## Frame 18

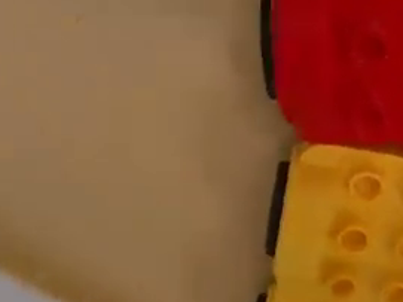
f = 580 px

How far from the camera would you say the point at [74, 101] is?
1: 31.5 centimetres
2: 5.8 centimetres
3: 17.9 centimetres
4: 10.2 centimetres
3
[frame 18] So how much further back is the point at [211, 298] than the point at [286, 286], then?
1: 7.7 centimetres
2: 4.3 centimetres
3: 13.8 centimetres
2
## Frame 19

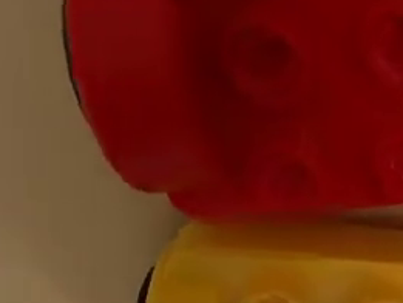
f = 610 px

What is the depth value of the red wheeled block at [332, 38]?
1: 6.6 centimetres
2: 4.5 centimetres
1
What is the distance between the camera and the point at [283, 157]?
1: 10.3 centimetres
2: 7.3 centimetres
2
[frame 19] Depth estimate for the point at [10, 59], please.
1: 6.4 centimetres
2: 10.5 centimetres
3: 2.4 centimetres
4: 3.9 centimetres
2
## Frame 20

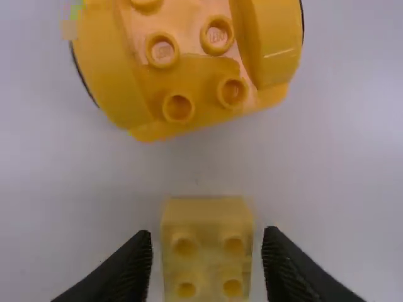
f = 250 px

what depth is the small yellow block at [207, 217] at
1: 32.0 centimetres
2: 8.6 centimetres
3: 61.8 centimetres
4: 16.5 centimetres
2
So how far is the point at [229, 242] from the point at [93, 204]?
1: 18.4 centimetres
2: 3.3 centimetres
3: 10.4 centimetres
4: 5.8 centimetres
4
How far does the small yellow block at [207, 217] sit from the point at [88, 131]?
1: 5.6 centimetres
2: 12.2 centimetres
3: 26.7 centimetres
1
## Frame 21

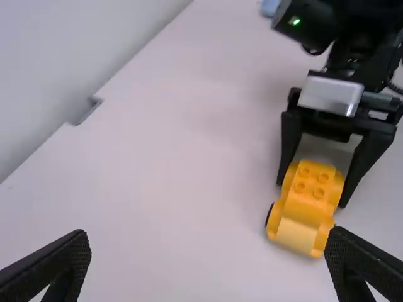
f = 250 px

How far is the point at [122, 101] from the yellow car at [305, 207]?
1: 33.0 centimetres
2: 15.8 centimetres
1
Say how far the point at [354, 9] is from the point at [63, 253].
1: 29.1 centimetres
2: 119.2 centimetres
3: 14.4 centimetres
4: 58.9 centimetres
1
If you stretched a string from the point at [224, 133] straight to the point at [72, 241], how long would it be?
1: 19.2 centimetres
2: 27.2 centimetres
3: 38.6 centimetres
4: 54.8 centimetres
2
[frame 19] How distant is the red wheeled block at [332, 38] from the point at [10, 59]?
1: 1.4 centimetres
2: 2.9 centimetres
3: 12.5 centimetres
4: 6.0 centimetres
4
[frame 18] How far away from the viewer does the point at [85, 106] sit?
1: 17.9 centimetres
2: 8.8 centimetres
1
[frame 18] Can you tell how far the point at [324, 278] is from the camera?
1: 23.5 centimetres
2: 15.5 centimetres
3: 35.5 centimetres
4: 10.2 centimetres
2
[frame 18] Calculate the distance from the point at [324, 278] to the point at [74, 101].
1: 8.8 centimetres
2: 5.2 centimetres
1
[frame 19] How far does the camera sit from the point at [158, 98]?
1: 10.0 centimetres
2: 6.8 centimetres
2
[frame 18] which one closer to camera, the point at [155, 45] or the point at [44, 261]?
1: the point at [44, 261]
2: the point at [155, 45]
2
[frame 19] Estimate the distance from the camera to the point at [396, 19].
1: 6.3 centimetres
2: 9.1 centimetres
1
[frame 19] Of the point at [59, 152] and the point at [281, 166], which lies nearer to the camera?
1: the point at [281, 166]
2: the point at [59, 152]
1
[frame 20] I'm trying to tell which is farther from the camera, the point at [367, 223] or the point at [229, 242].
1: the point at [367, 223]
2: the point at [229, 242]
1
